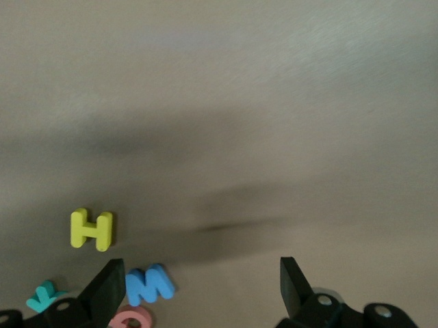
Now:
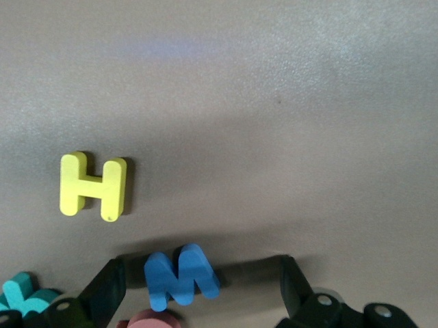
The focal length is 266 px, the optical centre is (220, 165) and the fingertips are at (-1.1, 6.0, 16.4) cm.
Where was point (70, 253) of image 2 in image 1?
[77, 269]
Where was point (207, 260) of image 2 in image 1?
[165, 274]
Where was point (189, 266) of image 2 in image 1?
[152, 278]
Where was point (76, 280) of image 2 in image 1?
[81, 285]
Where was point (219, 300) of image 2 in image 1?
[174, 299]
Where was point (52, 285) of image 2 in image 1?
[65, 288]
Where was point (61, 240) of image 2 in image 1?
[71, 261]
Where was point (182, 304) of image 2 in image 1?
[149, 302]
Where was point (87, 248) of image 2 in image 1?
[88, 266]
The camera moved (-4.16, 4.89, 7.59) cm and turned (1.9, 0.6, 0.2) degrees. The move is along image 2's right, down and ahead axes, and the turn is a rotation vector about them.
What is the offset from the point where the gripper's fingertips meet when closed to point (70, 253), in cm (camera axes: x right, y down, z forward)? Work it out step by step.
In image 1: (77, 269)
Lens distortion: small, but the parallax is too slight for a reliable depth
Depth ≈ 14.6 cm
Right of the camera = (x - centre x) · depth / focal length = (70 - 220) · 14.6 / 266 = -8.2 cm
Down from the camera = (y - centre y) · depth / focal length = (253 - 165) · 14.6 / 266 = 4.8 cm
From the fingertips = (right, down, depth) - fingertips = (-8.2, 4.8, 14.6) - (-1.1, 6.0, 16.4) = (-7.1, -1.2, -1.8) cm
Between the fingers? no
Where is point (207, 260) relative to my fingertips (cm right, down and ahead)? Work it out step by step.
In image 1: (165, 274)
Lens distortion: small
With the camera's turn undone = (165, 274) rotated by (-1.9, -0.6, -0.2) degrees = (162, 285)
Disparity in x = 162 - 207 = -45 px
Pixels from centre = 162 - 220 = -58 px
Depth = (focal length · move right - pixels from centre · move ahead) / disparity = (266 · (-4.16) - (-58) · 7.59) / (-45) = (-1106.56 - (-440.22)) / (-45) = -666.34 / (-45) = 14.8 cm
Right of the camera = (x - centre x) · depth / focal length = (207 - 220) · 14.8 / 266 = -0.7 cm
Down from the camera = (y - centre y) · depth / focal length = (260 - 165) · 14.8 / 266 = 5.3 cm
From the fingertips = (right, down, depth) - fingertips = (-0.7, 5.3, 14.8) - (-1.1, 6.0, 16.4) = (0.4, -0.7, -1.6) cm
Between the fingers? yes
